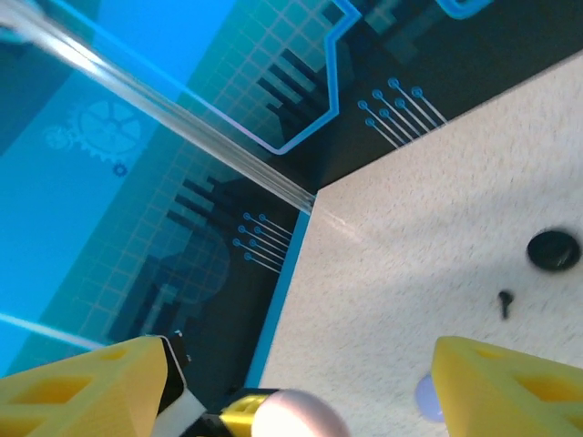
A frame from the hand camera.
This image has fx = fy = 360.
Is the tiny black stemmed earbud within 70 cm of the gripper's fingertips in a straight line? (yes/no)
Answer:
yes
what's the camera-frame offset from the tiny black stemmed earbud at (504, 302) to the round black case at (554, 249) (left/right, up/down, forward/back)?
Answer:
right: 3.7 cm, then up: 6.0 cm, then back: 2.6 cm
